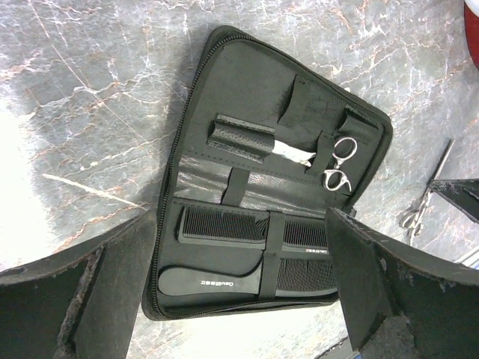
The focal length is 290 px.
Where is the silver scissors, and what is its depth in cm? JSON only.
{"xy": [412, 222], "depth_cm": 42.1}
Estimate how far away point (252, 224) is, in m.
0.25
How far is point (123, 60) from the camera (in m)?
0.18
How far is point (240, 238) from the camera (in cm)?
24.3
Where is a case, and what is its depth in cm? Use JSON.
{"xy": [242, 244], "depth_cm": 24.4}
